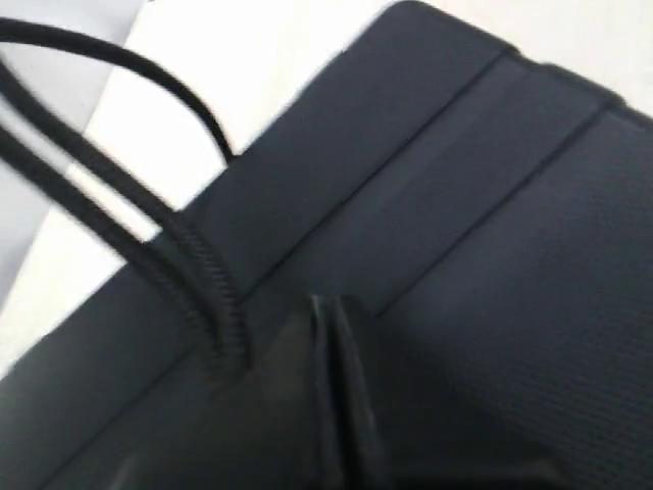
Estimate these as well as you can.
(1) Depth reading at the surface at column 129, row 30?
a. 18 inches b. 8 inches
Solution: a.
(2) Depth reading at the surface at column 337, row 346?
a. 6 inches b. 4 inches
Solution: b.
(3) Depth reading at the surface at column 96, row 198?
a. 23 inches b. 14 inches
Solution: b.
